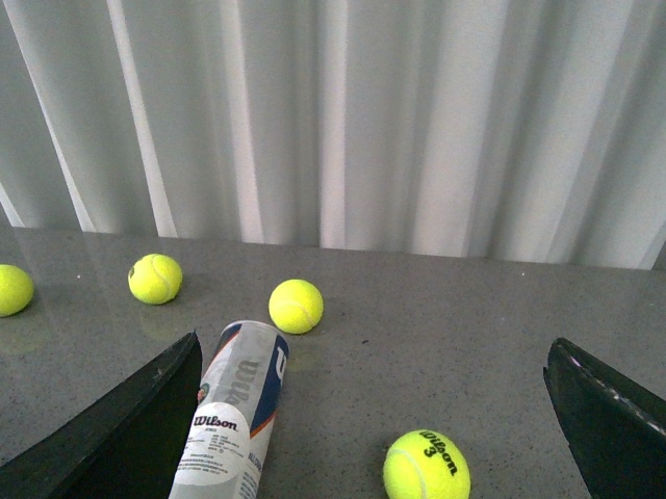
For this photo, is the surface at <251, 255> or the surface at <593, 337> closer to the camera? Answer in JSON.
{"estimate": "surface at <593, 337>"}

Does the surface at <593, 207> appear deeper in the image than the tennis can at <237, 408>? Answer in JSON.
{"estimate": true}

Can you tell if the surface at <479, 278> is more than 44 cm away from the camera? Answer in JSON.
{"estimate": true}

